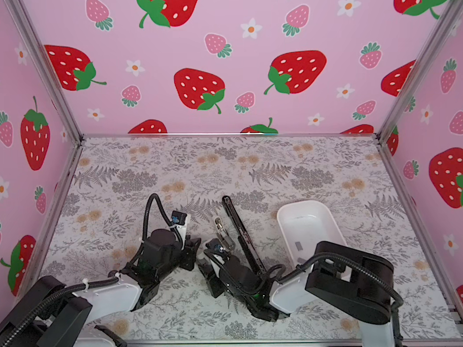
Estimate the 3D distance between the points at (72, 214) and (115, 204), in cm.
13.6
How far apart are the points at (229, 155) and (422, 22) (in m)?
0.71
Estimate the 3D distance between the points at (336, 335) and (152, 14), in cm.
98.7
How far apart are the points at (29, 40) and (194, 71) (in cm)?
49.2
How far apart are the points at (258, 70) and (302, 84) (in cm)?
16.7
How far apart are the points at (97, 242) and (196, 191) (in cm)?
34.3
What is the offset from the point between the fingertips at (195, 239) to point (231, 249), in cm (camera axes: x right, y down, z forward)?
10.5, 3.9, 4.2
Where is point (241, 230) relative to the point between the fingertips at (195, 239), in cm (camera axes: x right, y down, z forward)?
13.5, -1.2, 5.8
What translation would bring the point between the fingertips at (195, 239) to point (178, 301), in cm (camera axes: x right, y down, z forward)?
-4.1, 15.5, -5.0
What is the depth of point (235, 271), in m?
0.71
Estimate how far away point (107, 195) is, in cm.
106.9
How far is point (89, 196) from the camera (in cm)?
106.6
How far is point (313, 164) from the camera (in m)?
1.15
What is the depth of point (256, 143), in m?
1.22
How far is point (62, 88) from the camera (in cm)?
110.2
